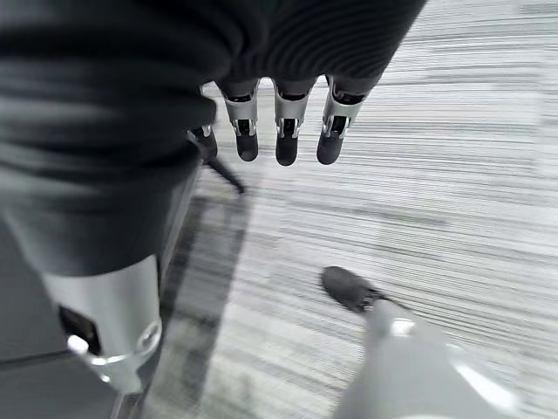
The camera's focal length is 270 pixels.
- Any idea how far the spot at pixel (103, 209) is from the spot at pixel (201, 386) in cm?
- Around 64.1 cm.
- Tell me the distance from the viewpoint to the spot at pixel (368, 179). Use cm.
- Around 57.8 cm.
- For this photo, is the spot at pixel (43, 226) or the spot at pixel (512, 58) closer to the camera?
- The spot at pixel (43, 226).
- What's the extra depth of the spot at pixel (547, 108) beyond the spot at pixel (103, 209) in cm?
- Around 43.8 cm.
